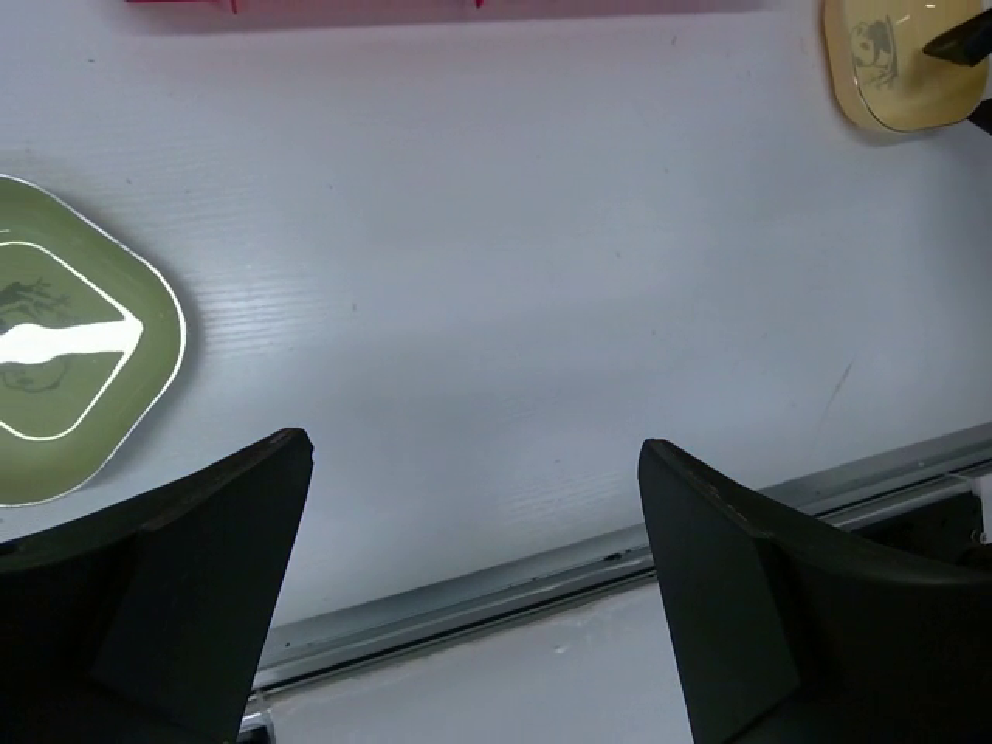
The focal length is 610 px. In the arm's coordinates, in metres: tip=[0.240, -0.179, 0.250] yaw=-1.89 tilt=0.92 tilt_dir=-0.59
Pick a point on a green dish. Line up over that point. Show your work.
Green dish: at (90, 318)
Going straight down, the gripper lands at: (357, 398)
Error right in the image ≈ -0.142 m
Error up in the image ≈ 0.044 m
Image right, in the arm's axes = (cos(yaw), sin(yaw)) = (cos(-1.89), sin(-1.89)) = (-0.314, -0.949)
Image up, in the arm's axes = (-sin(yaw), cos(yaw)) = (0.949, -0.314)
Move = error right × image right + error up × image up = -0.142 × (-0.314, -0.949) + 0.044 × (0.949, -0.314) = (0.086, 0.121) m
New position = tip + move = (0.240, -0.179) + (0.086, 0.121) = (0.326, -0.058) m
Distance to move = √(0.086² + 0.121²) = 0.148 m
Lined up to begin with (within 0.02 m)? 0.148 ≥ 0.02, so no
